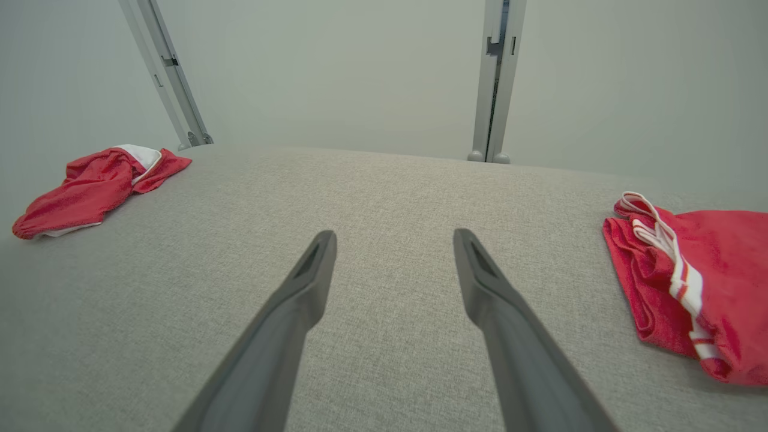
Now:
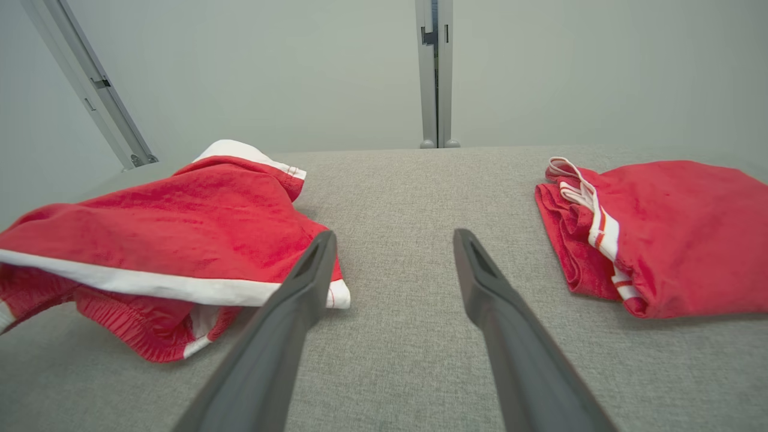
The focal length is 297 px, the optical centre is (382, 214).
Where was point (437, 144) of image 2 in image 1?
[485, 156]
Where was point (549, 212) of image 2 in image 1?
[619, 250]
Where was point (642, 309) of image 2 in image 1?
[722, 373]
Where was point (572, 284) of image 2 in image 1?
[644, 333]
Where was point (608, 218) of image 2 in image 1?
[690, 269]
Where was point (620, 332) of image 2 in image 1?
[690, 390]
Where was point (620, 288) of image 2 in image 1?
[698, 345]
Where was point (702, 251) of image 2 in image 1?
out of view
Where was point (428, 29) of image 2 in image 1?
[495, 39]
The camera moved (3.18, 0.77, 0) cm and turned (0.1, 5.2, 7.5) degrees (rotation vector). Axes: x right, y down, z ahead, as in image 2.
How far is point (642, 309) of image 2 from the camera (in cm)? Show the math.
Match in image 1: (722, 373)
Lens distortion: too large to triangulate
Estimated depth ≈ 17.0 cm
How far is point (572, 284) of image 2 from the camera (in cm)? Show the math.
Match in image 1: (644, 333)
Lens distortion: too large to triangulate
Estimated depth ≈ 20.9 cm
